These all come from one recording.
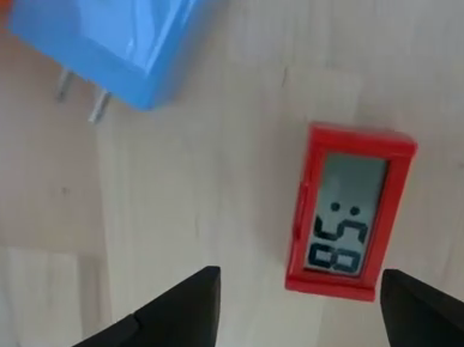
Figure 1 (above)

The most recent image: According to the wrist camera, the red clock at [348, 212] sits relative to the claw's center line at 0.4 inches up.
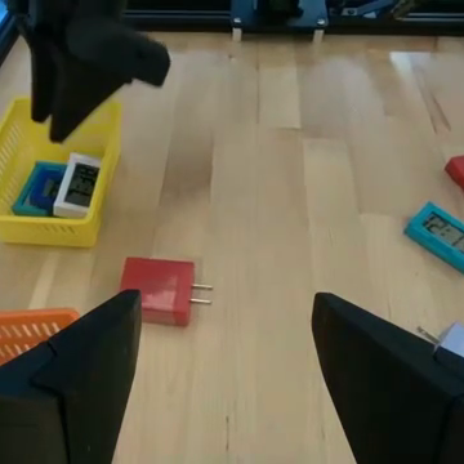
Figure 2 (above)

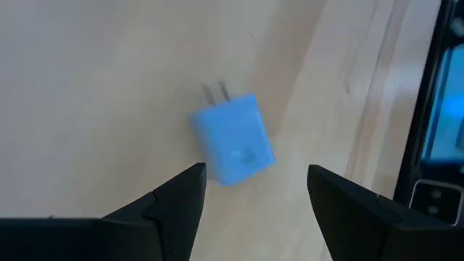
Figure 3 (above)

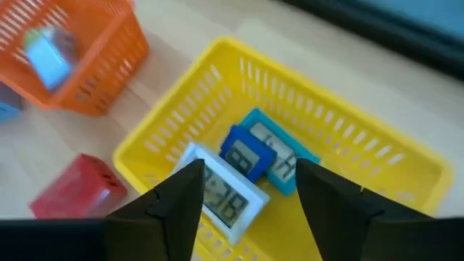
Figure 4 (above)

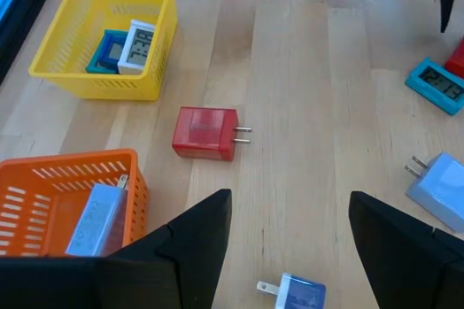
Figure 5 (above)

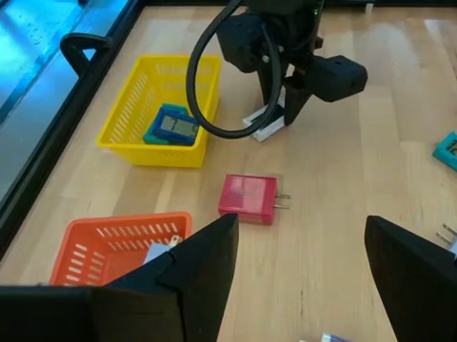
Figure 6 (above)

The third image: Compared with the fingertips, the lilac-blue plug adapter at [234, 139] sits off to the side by 0.4 inches to the left.
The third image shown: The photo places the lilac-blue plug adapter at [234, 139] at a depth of 6.4 inches.
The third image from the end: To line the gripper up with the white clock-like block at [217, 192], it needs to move 0.8 inches to the left.
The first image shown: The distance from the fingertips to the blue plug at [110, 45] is 3.4 inches.
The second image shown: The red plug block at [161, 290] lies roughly 8.4 inches from the fingertips.
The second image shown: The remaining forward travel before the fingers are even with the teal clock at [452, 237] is 9.2 inches.
